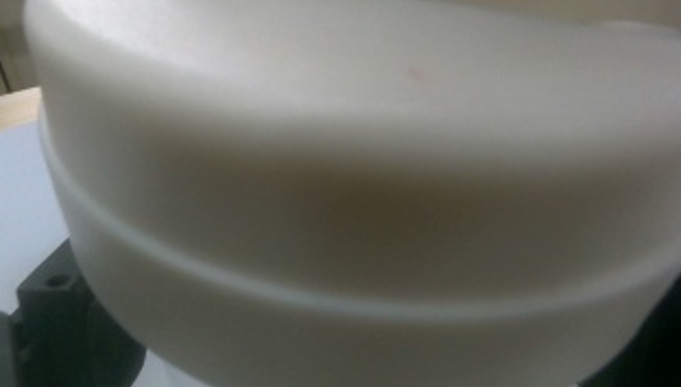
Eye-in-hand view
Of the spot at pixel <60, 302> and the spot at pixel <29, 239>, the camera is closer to the spot at pixel <60, 302>.
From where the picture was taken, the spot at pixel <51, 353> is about 65 mm away.
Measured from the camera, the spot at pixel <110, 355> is 71 mm away.
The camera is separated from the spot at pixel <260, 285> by 51 mm.
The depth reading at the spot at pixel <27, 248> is 173 mm.
